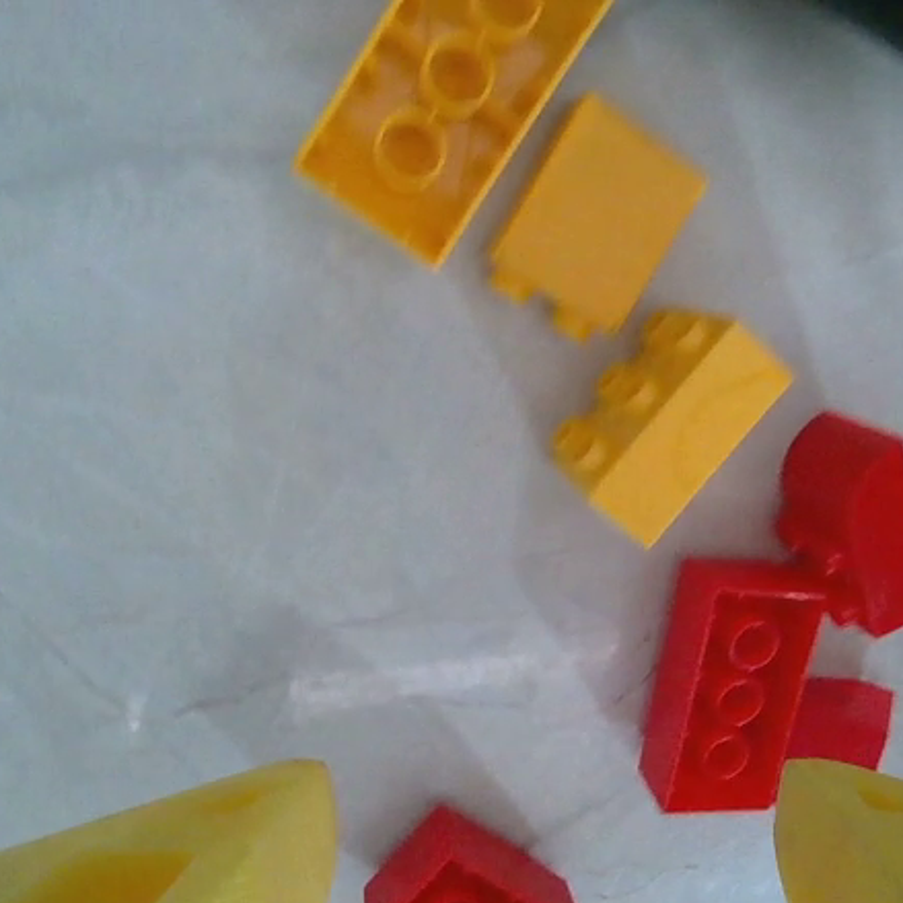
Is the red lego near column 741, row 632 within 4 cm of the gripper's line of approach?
nope
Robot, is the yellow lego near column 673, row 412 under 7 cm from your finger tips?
nope
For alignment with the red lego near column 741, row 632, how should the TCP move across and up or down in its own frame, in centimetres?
4.7 to the right; 4.7 down
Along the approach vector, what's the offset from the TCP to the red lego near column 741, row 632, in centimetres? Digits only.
9.8
